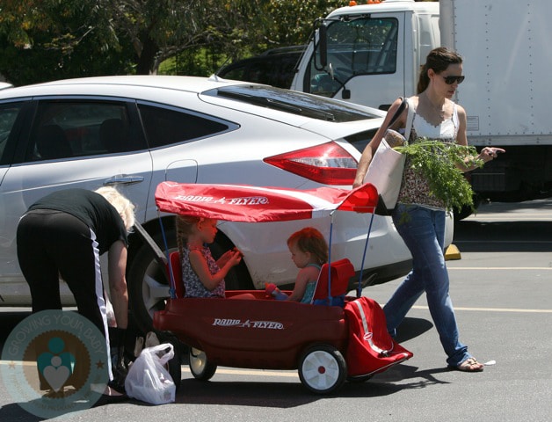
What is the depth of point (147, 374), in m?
10.735
